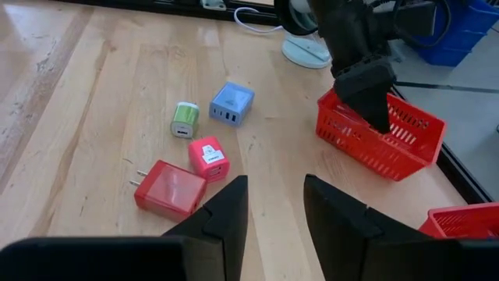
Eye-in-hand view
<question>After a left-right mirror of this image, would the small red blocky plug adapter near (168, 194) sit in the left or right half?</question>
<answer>right</answer>
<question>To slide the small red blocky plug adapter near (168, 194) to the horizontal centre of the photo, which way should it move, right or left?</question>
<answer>right</answer>
